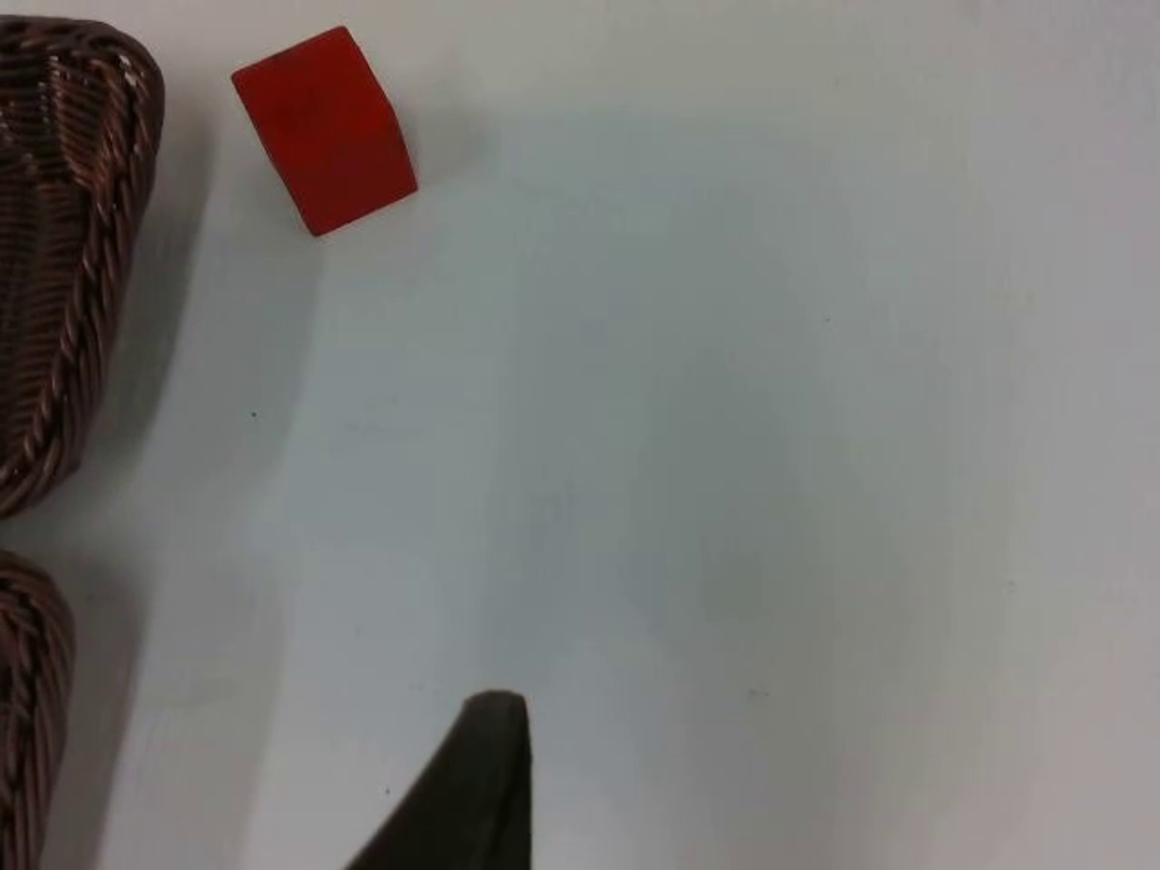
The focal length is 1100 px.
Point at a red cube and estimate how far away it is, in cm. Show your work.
Position in the image: (325, 129)
Endpoints: (270, 158), (388, 102)
Size in the image = √((388 − 270)² + (158 − 102)²) = 131 px
Actual size ≈ 4.9 cm
Distance from the camera = focal length × actual size ÷ size in the image = 1100 × 4.9 ÷ 131 = 41.1 cm
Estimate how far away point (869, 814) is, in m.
0.372
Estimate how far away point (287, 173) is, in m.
0.415
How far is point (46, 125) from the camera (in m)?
0.431
